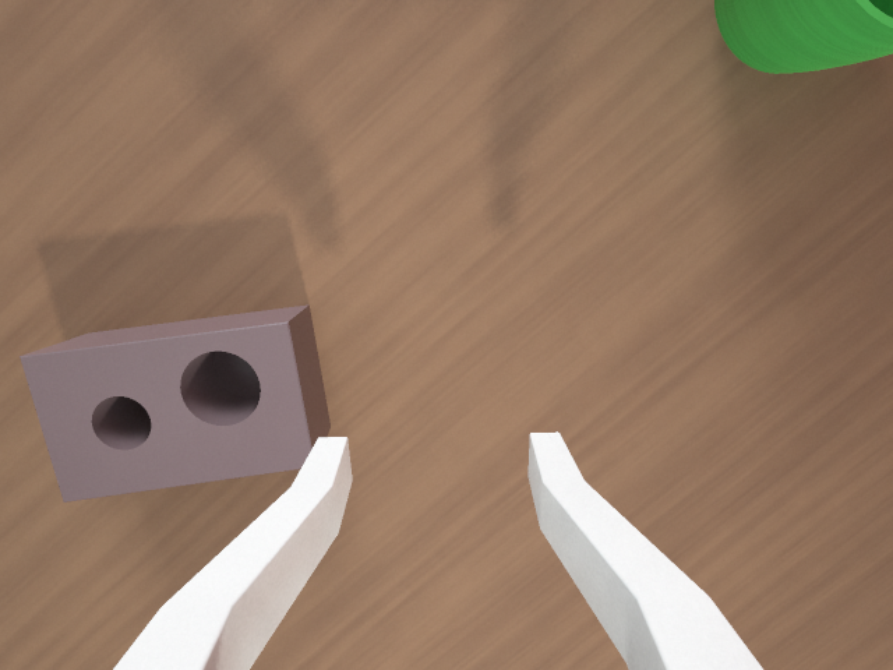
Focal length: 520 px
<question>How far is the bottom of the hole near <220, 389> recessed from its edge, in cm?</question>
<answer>3.1</answer>
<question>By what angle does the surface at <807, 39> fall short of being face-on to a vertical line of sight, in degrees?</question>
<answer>86</answer>
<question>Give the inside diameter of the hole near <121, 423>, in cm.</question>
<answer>2.0</answer>
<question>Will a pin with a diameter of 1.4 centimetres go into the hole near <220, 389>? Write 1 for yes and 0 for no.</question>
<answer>1</answer>
